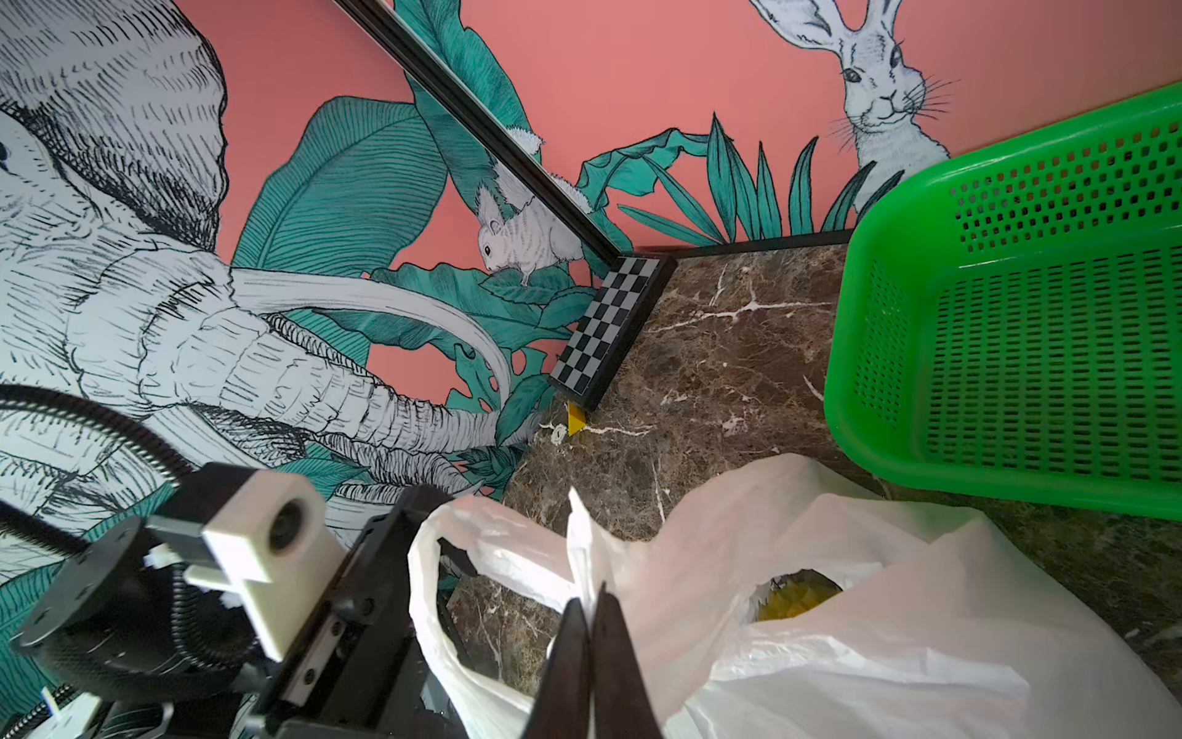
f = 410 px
right or left: where does the black-and-white checkered board located at 634,283 have to go to get to the green basket located at 1003,386?
right

With respect to the black-and-white checkered board located at 634,283, where is the green basket located at 1003,386 in depth from the camera: farther or closer?
closer

